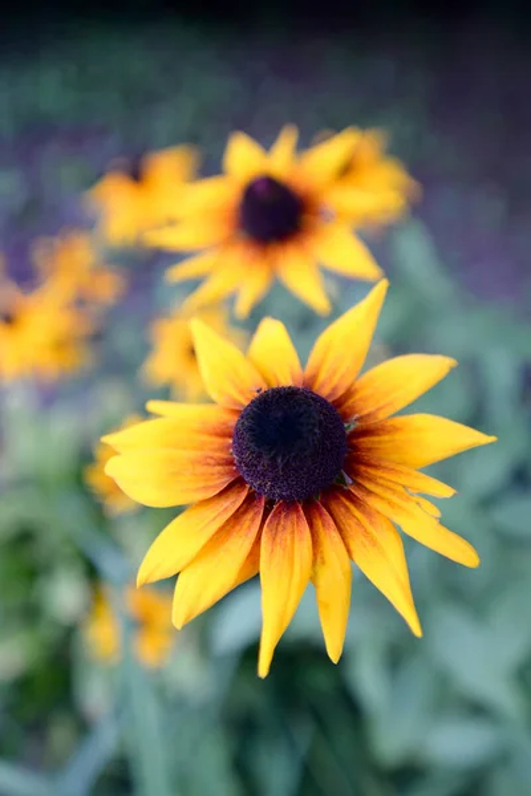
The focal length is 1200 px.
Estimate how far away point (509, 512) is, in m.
0.346
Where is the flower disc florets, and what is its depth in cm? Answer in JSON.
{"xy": [290, 443], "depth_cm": 21.0}
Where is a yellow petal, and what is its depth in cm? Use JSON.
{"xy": [282, 575], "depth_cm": 21.0}
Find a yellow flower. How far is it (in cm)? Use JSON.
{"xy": [294, 475], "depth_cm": 21.5}
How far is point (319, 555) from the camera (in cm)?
21.5
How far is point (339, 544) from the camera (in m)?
0.214
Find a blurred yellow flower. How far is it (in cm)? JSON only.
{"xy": [268, 223], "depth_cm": 31.6}
